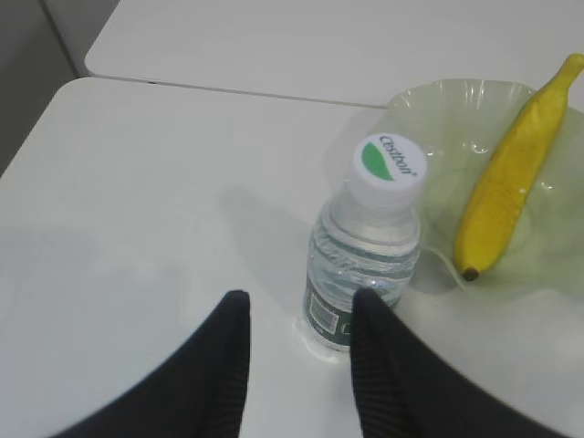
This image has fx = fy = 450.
what depth is point (x=380, y=78) at
A. 499 millimetres
B. 266 millimetres
C. 934 millimetres
D. 142 millimetres
A.
What's the depth of point (x=25, y=272) in this frame?
A. 223 millimetres
B. 347 millimetres
B.
Compare the depth of point (x=223, y=318) and point (x=57, y=59); which is closer to the camera?
A. point (x=57, y=59)
B. point (x=223, y=318)
B.
I need to know: is point (x=96, y=381) nearer the camera than point (x=406, y=149) is?
A. No
B. Yes
A.
distance point (x=380, y=78) and point (x=96, y=381)
A. 1531 millimetres
B. 779 millimetres
C. 396 millimetres
D. 202 millimetres
C.
Work out how far point (x=406, y=149) is from point (x=236, y=205).
A. 56 millimetres
B. 112 millimetres
C. 223 millimetres
D. 448 millimetres
C.
